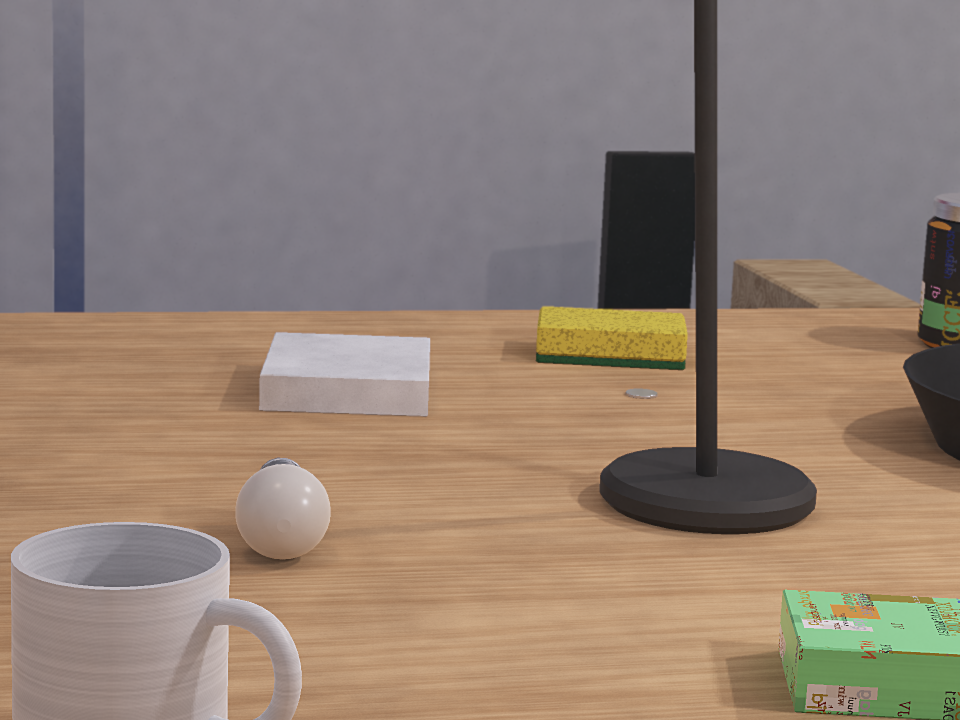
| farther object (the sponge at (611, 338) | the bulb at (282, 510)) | the sponge |
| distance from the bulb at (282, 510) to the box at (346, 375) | 1 ft |
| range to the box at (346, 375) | 4 ft |
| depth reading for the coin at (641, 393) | 5 ft |
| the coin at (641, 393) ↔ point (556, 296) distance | 11 ft |
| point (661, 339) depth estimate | 5 ft |
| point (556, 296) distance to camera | 15 ft |
